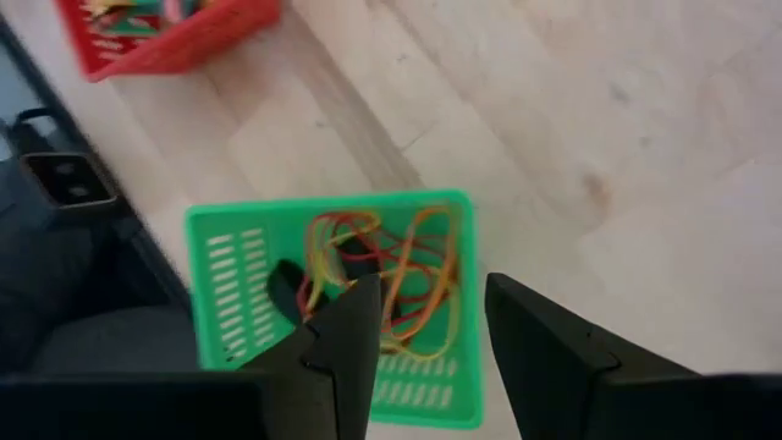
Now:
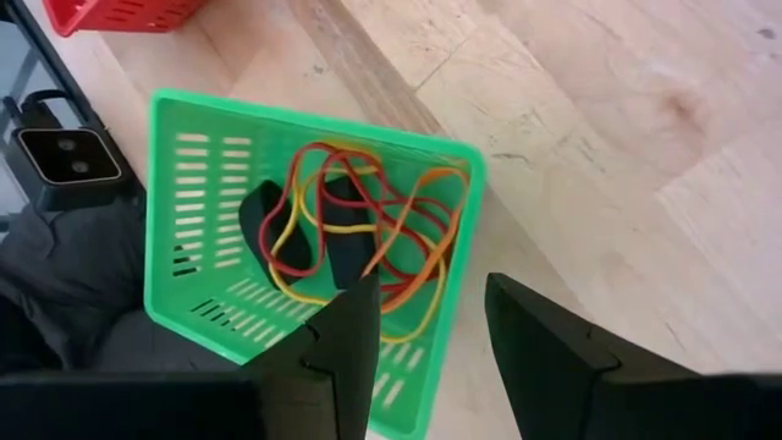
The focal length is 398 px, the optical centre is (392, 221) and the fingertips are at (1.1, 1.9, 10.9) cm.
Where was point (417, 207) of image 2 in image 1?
[416, 244]
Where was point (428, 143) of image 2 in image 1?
[417, 195]
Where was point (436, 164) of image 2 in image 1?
[426, 207]
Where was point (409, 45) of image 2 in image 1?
[400, 116]
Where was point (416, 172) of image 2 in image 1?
[410, 218]
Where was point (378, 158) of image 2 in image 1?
[376, 215]
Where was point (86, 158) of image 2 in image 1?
[82, 182]
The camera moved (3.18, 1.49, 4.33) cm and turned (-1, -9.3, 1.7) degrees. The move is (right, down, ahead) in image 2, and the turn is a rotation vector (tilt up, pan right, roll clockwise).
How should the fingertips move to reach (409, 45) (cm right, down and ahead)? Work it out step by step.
In image 1: (400, 116)
Lens distortion: small
Corrected for the turn = (400, 116) rotated by (1, 9.3, -1.7) degrees = (462, 106)
Shift in y = 106 - 45 = 61 px
Pixels from centre = 106 - 221 = -115 px
Depth = (focal length * move down - pixels from centre * move ahead) / shift = (398 * 1.49 - (-115) * 4.33) / 61 = (593.02 - (-497.95)) / 61 = 1090.97 / 61 = 17.9 cm
Right of the camera = (x - centre x) * depth / focal length = (409 - 392) * 17.9 / 398 = 0.8 cm
Down from the camera = (y - centre y) * depth / focal length = (45 - 221) * 17.9 / 398 = -7.9 cm
From the fingertips = (right, down, depth) - fingertips = (0.8, -7.9, 17.9) - (1.1, 1.9, 10.9) = (-0.3, -9.8, 7.0) cm
Would the fingertips close on that exact spot? no
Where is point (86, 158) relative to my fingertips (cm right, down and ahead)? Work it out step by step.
In image 1: (82, 182)
Lens distortion: small
Corrected for the turn = (82, 182) rotated by (1, 9.3, -1.7) degrees = (174, 187)
Shift in x = 174 - 86 = 88 px
Pixels from centre = 174 - 392 = -218 px
Depth = (focal length * move right - pixels from centre * move ahead) / shift = (398 * 3.18 - (-218) * 4.33) / 88 = (1265.64 - (-943.94)) / 88 = 2209.58 / 88 = 25.1 cm
Right of the camera ≈ -19.6 cm
Down from the camera ≈ -4.1 cm
From the fingertips = (right, down, depth) - fingertips = (-19.6, -4.1, 25.1) - (1.1, 1.9, 10.9) = (-20.7, -6.0, 14.2) cm
Would the fingertips close on that exact spot? no
